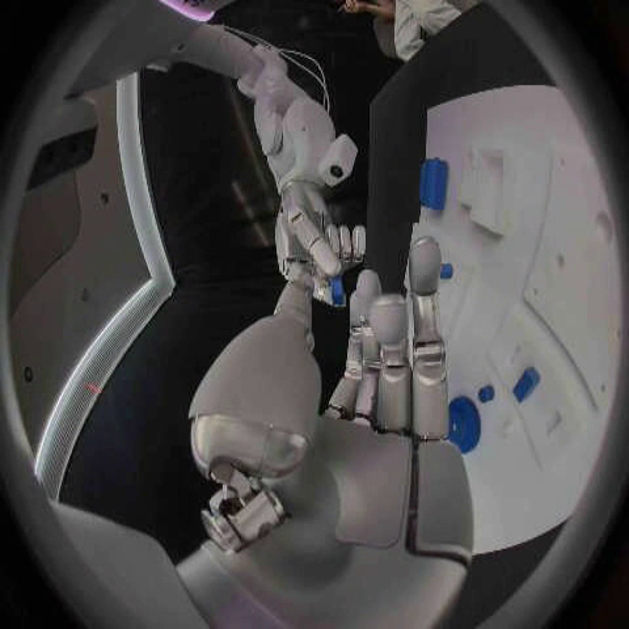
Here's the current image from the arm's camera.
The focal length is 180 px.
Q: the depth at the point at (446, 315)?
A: 215 mm
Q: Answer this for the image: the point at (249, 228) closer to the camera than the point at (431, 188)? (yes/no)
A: no
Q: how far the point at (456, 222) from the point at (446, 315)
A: 106 mm
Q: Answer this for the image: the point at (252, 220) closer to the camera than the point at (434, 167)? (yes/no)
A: no
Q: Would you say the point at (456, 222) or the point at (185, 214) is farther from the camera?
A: the point at (185, 214)
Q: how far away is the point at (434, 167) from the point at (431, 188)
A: 24 mm
